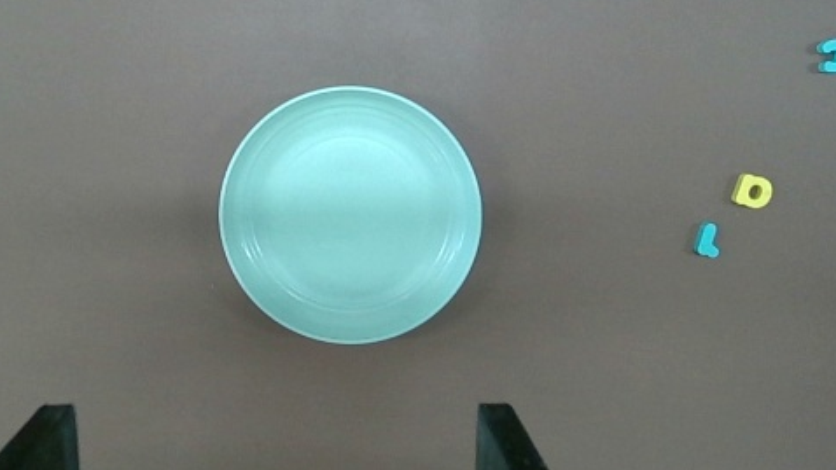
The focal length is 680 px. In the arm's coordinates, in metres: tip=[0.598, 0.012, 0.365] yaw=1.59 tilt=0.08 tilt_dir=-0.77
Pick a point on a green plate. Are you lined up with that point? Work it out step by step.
Green plate: at (348, 198)
Spot straight below the gripper: (334, 176)
Error right in the image ≈ 0.011 m
Error up in the image ≈ -0.017 m
Image right, in the arm's axes = (cos(yaw), sin(yaw)) = (cos(1.59), sin(1.59)) = (-0.019, 1.000)
Image up, in the arm's axes = (-sin(yaw), cos(yaw)) = (-1.000, -0.019)
Move = error right · image right + error up · image up = 0.011 · (-0.019, 1.000) + (-0.017) · (-1.000, -0.019) = (0.017, 0.011) m
New position = tip + move = (0.598, 0.012) + (0.017, 0.011) = (0.615, 0.023) m
Length of the move = √(0.017² + 0.011²) = 0.02025 m
Lined up (within 0.02 m)? 0.02025 ≥ 0.02, so no
